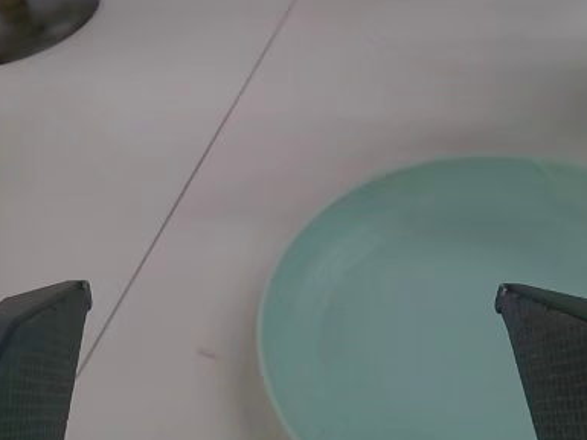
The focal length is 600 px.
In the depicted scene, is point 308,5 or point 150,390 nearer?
point 150,390

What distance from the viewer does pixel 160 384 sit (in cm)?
27.0

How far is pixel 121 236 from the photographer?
34.6 cm

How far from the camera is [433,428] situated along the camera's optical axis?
0.231 m

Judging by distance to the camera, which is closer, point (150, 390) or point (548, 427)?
point (548, 427)

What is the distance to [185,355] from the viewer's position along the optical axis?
280mm

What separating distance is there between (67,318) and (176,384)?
0.624 feet

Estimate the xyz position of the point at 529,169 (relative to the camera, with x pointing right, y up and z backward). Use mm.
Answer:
(115, 24, -307)

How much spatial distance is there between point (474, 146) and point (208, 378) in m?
0.199

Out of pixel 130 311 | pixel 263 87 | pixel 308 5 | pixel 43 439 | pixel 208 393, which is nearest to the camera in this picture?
pixel 43 439

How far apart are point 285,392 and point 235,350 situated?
0.045m

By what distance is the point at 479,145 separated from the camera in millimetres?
354

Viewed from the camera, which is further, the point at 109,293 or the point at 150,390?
the point at 109,293

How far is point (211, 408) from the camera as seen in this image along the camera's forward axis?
0.257m

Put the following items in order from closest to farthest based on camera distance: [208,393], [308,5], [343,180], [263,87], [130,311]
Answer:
[208,393], [130,311], [343,180], [263,87], [308,5]

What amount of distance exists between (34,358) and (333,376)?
0.622 feet

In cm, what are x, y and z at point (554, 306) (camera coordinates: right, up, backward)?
(3.8, -1.3, -9.0)

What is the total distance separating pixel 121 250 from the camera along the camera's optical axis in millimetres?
338

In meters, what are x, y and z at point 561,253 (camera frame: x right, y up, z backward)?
(0.120, -0.015, -0.282)

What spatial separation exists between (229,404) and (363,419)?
6.0cm

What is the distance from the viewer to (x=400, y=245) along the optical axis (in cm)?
29.7

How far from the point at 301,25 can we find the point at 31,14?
0.275 metres

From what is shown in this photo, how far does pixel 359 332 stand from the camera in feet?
0.875
